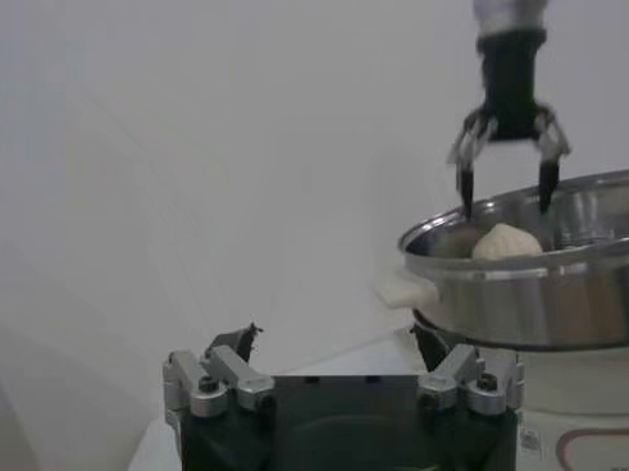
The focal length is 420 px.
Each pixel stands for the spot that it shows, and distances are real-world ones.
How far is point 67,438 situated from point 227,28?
67.3 centimetres

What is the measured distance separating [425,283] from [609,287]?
12.9 centimetres

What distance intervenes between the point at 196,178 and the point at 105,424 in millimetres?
413

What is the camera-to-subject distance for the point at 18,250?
603 millimetres

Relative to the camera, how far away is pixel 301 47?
65.0 centimetres

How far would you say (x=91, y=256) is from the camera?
62.4 cm

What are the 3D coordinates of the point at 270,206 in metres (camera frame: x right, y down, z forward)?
(-0.068, -0.045, 0.666)

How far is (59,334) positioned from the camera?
0.627 meters

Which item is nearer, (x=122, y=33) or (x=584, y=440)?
(x=584, y=440)

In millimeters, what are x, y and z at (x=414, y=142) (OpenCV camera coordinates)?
(165, -153, 704)

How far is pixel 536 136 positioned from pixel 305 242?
1.185 feet

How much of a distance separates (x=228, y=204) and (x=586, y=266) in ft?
1.623

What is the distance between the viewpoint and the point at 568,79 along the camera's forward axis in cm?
76.9

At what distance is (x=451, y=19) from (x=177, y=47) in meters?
0.443

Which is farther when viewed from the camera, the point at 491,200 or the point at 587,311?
the point at 491,200

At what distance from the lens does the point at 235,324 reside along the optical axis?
675 mm

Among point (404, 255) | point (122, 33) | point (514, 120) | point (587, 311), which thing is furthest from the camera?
point (122, 33)

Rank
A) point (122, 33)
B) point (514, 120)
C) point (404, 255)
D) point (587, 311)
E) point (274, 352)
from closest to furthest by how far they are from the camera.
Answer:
1. point (587, 311)
2. point (404, 255)
3. point (514, 120)
4. point (122, 33)
5. point (274, 352)

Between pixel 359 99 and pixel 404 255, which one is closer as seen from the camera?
pixel 404 255

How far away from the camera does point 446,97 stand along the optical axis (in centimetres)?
71.2

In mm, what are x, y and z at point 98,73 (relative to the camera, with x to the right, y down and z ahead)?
(-307, -230, 597)

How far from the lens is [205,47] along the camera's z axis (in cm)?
62.2

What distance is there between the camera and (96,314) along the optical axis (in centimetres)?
63.4
